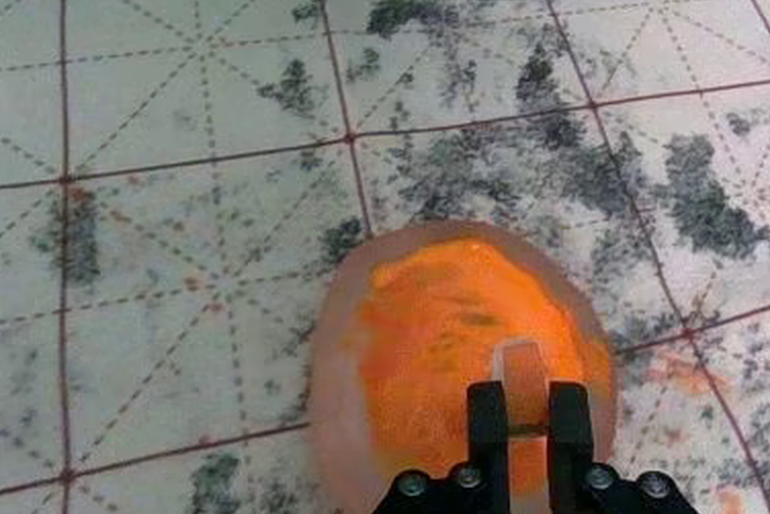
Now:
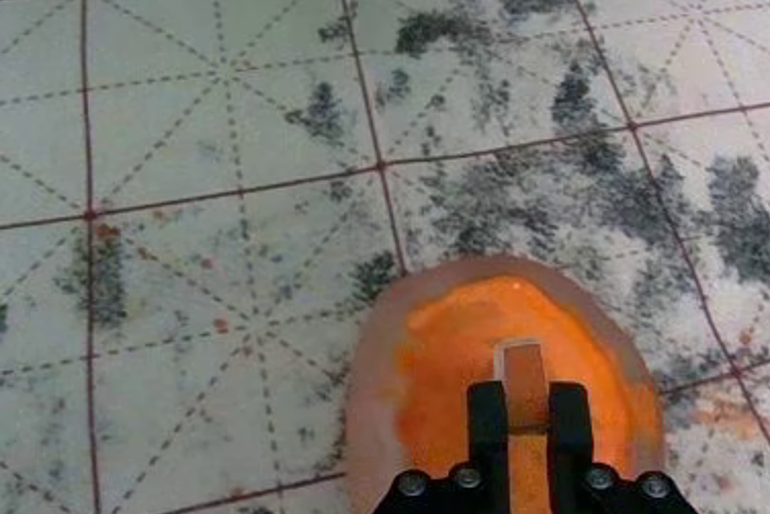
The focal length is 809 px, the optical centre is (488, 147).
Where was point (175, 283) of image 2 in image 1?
[147, 244]
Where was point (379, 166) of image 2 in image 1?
[349, 138]
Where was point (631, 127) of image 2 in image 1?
[592, 106]
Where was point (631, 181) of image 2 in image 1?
[591, 156]
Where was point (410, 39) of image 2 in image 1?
[381, 21]
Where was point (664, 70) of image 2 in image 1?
[625, 54]
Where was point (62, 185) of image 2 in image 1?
[39, 151]
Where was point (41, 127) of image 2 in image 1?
[20, 97]
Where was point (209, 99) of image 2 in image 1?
[185, 72]
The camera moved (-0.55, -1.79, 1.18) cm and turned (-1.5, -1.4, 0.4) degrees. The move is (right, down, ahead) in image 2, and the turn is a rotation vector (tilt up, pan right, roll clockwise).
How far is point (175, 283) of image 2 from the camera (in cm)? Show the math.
Match in image 1: (147, 244)
Lens distortion: small
Corrected for the turn = (147, 244) rotated by (1.5, 1.4, -0.4) degrees = (172, 224)
Parallax in y = 224 − 283 = -59 px
Pixels from centre = 224 − 147 = 77 px
Depth = (focal length × move down − pixels from centre × move ahead) / parallax = (809 × (-1.79) − 77 × 1.18) / (-59) = (-1448.11 − 90.86) / (-59) = -1538.97 / (-59) = 26.1 cm
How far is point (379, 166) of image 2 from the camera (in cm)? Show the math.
Match in image 1: (349, 138)
Lens distortion: small
Corrected for the turn = (349, 138) rotated by (1.5, 1.4, -0.4) degrees = (369, 118)
Parallax in y = 118 − 166 = -48 px
Pixels from centre = 118 − 147 = -29 px
Depth = (focal length × move down − pixels from centre × move ahead) / parallax = (809 × (-1.79) − (-29) × 1.18) / (-48) = (-1448.11 − (-34.22)) / (-48) = -1413.89 / (-48) = 29.5 cm
